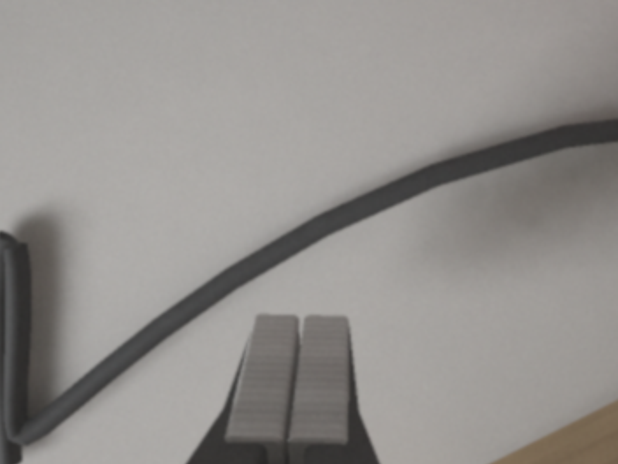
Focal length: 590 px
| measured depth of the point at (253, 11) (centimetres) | 14.5 |
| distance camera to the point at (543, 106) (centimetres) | 15.4 |
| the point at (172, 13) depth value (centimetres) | 14.4 |
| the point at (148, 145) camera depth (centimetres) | 15.1 |
